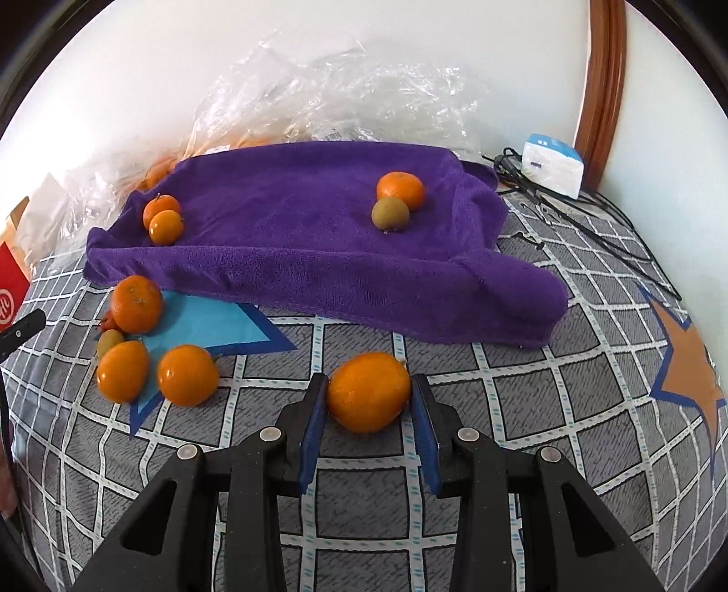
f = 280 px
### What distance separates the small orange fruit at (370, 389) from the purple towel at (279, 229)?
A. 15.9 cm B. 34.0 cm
A. 15.9 cm

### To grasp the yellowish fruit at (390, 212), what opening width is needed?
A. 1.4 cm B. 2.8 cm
B. 2.8 cm

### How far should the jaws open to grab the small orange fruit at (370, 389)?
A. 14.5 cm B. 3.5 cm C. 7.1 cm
B. 3.5 cm

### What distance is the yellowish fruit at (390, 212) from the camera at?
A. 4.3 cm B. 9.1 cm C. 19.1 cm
C. 19.1 cm

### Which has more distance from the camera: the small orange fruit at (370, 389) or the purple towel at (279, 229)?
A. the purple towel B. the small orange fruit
A. the purple towel

